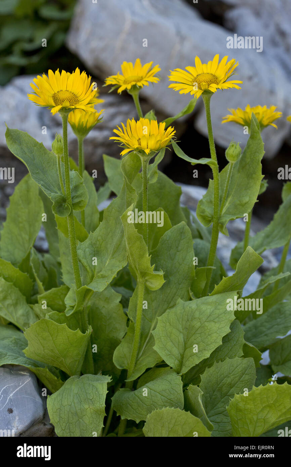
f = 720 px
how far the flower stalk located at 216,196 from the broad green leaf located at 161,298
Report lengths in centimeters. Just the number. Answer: 8.3
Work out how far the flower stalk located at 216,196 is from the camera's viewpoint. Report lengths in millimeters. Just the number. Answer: 489
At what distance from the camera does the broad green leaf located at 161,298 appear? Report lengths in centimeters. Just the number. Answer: 50.9
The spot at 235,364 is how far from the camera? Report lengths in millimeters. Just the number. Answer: 473
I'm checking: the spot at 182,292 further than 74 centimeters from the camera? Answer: No
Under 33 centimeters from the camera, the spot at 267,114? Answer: No
